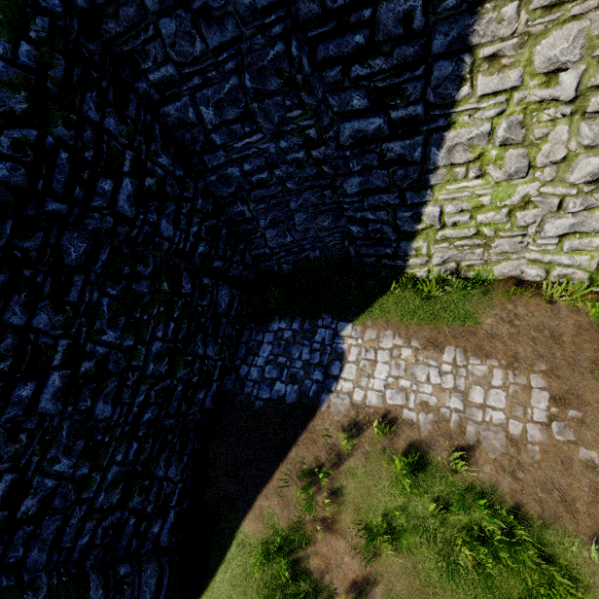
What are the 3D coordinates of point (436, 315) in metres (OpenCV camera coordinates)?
(2.98, 0.35, 6.73)

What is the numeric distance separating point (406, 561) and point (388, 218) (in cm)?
619

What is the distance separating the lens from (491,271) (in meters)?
6.72

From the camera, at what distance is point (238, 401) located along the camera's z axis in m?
7.12

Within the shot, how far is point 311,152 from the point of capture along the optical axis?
5812 millimetres

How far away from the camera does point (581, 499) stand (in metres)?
4.77

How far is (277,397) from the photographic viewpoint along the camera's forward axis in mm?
6890

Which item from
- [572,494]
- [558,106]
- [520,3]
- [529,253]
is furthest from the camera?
[529,253]

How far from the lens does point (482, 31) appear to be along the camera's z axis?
12.8 ft

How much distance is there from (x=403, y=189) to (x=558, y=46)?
2598 millimetres

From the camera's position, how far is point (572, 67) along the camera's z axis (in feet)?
12.9

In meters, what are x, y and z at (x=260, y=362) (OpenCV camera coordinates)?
(-0.93, 1.50, 7.43)

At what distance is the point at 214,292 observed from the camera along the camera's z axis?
6.98m

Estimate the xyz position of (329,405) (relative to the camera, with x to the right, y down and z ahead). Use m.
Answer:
(0.63, 2.23, 6.48)

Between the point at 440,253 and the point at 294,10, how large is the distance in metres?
4.86

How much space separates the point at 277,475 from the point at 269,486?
237 millimetres

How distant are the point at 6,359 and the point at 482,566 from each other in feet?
25.2

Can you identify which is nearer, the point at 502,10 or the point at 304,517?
the point at 502,10

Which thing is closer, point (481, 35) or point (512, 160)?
point (481, 35)

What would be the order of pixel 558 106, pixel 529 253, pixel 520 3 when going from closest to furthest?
pixel 520 3, pixel 558 106, pixel 529 253

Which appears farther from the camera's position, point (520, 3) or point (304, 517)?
point (304, 517)

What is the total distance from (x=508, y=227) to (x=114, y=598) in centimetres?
927

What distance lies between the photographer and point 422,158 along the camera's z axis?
5.27 m
